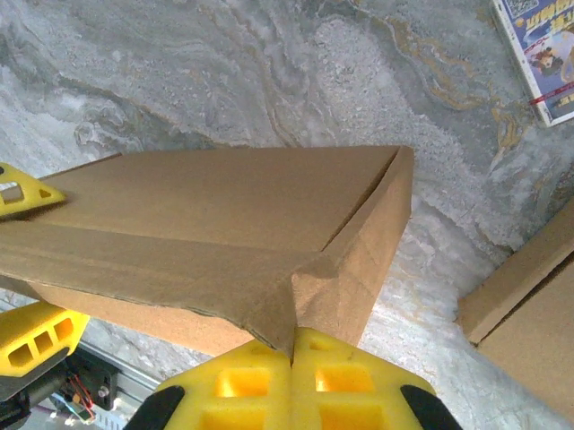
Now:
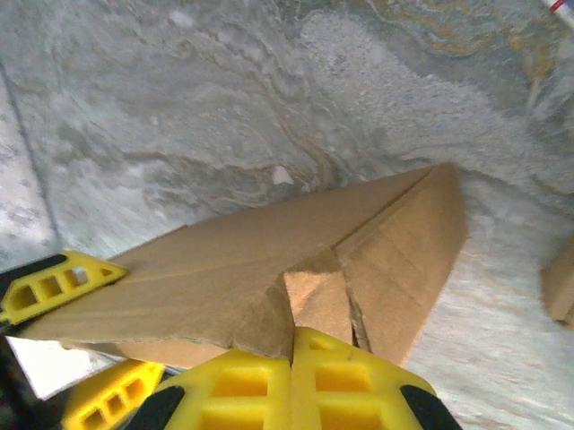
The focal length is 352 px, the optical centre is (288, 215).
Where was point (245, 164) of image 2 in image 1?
[216, 136]
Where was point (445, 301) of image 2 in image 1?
[376, 310]
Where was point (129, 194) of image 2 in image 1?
[56, 126]
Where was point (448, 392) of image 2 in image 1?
hidden
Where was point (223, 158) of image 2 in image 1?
[193, 123]
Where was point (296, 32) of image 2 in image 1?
[312, 28]
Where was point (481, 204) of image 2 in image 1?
[429, 235]
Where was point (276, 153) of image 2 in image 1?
[254, 136]
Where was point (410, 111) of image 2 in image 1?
[396, 140]
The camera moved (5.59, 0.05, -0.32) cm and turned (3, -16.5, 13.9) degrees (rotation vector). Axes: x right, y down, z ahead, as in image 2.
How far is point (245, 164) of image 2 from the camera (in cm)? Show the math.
Match in image 1: (216, 136)
Lens distortion: small
Without the rotation = (216, 136) rotated by (-3, 16.5, -13.9) degrees = (304, 164)
Disparity in x = 304 - 245 = 59 px
Pixels from centre = 304 - 288 = 16 px
Depth = (focal length × move right - pixels from centre × move ahead) / disparity = (352 × 5.59 - 16 × (-0.32)) / 59 = (1967.68 - (-5.12)) / 59 = 1972.8 / 59 = 33.4 cm
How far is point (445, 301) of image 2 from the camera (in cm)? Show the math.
Match in image 1: (376, 310)
Lens distortion: small
Without the rotation = (376, 310) rotated by (-3, 16.5, -13.9) degrees = (525, 303)
Disparity in x = 525 - 445 = 80 px
Pixels from centre = 525 - 288 = 237 px
Depth = (focal length × move right - pixels from centre × move ahead) / disparity = (352 × 5.59 - 237 × (-0.32)) / 80 = (1967.68 - (-75.84)) / 80 = 2043.52 / 80 = 25.5 cm
